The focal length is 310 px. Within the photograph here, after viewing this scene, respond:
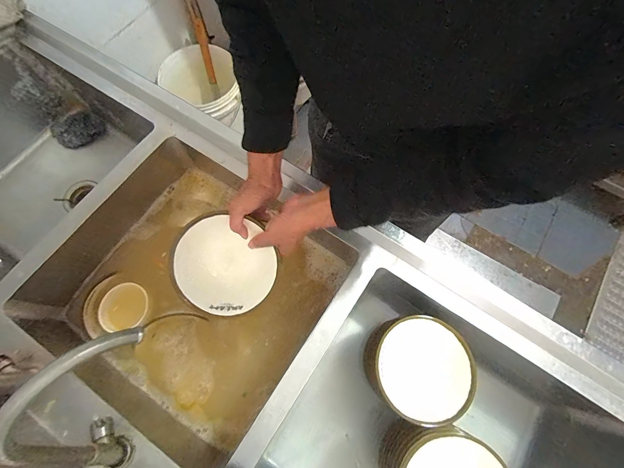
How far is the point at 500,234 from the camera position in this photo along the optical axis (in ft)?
4.668

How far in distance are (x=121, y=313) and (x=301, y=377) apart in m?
0.455

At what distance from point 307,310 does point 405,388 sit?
294 millimetres

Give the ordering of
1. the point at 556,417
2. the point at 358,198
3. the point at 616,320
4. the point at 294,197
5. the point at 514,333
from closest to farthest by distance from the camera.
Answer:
the point at 358,198, the point at 294,197, the point at 514,333, the point at 556,417, the point at 616,320

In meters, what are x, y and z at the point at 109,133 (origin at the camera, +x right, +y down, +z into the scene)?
(-0.667, -0.330, 1.006)

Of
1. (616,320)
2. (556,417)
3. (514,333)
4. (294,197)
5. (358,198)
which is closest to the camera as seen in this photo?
(358,198)

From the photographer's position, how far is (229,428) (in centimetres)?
61.1

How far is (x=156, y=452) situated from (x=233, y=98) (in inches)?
46.38

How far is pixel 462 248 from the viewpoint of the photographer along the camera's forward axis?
4.595 ft

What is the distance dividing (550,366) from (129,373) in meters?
0.810

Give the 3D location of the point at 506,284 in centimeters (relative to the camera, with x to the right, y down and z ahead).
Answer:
(86.1, 22.3, 135.3)

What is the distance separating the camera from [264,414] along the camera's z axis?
1.622ft

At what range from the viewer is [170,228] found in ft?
2.495

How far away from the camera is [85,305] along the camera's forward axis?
66.3 cm

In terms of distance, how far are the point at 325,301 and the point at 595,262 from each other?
1446mm

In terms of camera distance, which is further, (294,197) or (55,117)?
(55,117)

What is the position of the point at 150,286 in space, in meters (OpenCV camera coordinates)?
(-0.364, 0.118, 0.688)

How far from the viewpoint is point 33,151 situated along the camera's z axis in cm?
95.1

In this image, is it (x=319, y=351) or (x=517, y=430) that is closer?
(x=319, y=351)

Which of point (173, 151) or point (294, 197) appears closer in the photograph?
point (294, 197)

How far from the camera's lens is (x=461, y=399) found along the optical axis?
2.134 feet

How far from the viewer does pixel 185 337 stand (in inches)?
26.03

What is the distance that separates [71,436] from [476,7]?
812 millimetres
